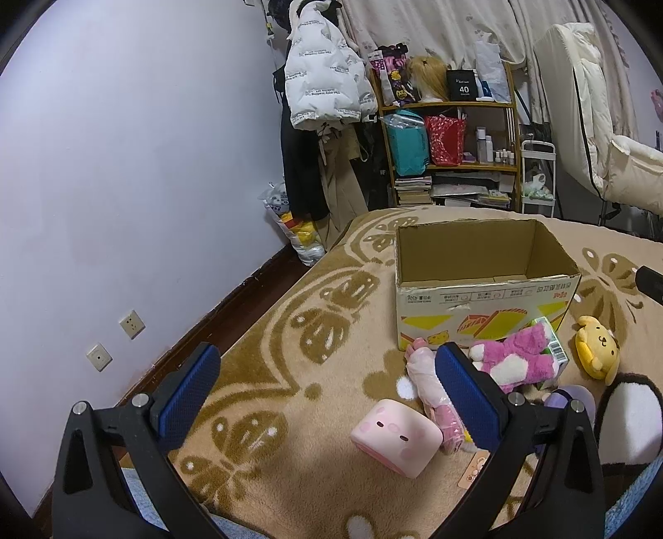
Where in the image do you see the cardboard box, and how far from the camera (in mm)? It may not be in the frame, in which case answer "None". x=477, y=307, 245 millimetres
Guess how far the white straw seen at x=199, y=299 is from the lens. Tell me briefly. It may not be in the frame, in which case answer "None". None
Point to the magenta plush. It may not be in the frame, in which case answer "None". x=514, y=361
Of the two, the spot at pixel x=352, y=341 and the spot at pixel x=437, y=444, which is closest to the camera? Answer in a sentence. Of the two, the spot at pixel x=352, y=341 and the spot at pixel x=437, y=444, the one nearest the camera is the spot at pixel x=437, y=444.
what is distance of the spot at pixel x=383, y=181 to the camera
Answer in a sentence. The spot at pixel x=383, y=181 has a depth from the camera of 1306 millimetres.
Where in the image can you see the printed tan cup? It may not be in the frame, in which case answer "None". None
